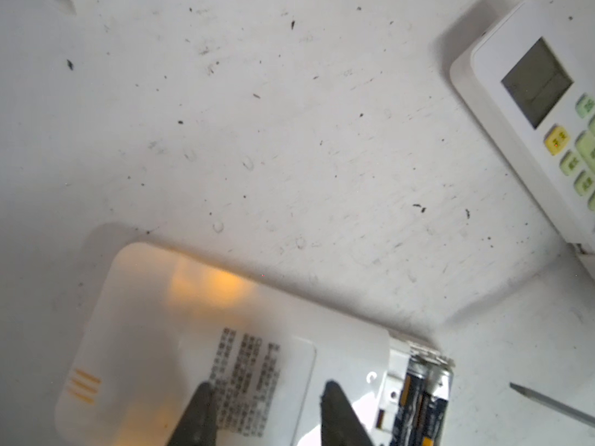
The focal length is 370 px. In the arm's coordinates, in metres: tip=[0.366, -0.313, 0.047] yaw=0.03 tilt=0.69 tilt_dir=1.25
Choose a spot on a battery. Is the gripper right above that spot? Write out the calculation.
Battery: pixel (438, 381)
Going straight down, the gripper lands at: (247, 380)
Gap right in the picture ≈ 0.072 m
Gap up in the picture ≈ -0.008 m
Picture right, in the arm's axes = (cos(yaw), sin(yaw)) = (cos(0.03), sin(0.03)) = (1.000, 0.030)
Picture up, in the arm's axes = (-sin(yaw), cos(yaw)) = (-0.030, 1.000)
Move = gap right × picture right + gap up × picture up = 0.072 × (1.000, 0.030) + (-0.008) × (-0.030, 1.000) = (0.072, -0.006) m
Goal = tip + move = (0.366, -0.313) + (0.072, -0.006) = (0.438, -0.319) m
Distance to move = √(0.072² + (-0.006)²) = 0.072 m
Lined up (within 0.02 m)? 0.072 ≥ 0.02, so no
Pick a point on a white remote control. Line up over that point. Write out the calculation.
White remote control: pixel (529, 93)
Going straight down, the gripper lands at: (247, 380)
Gap right in the picture ≈ 0.123 m
Gap up in the picture ≈ 0.098 m
Picture right, in the arm's axes = (cos(yaw), sin(yaw)) = (cos(0.03), sin(0.03)) = (1.000, 0.030)
Picture up, in the arm's axes = (-sin(yaw), cos(yaw)) = (-0.030, 1.000)
Move = gap right × picture right + gap up × picture up = 0.123 × (1.000, 0.030) + 0.098 × (-0.030, 1.000) = (0.120, 0.102) m
Goal = tip + move = (0.366, -0.313) + (0.120, 0.102) = (0.486, -0.211) m
Distance to move = √(0.120² + 0.102²) = 0.157 m
Lined up already (within 0.02 m)? 0.157 ≥ 0.02, so no
